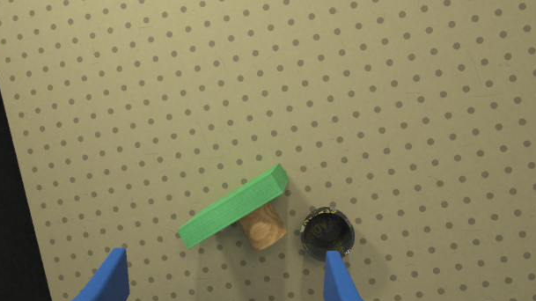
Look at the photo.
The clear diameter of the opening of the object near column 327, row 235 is 5.5cm.
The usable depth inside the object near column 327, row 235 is 4.7cm.
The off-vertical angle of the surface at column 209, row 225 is 90 deg.
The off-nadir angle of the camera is 8 deg.
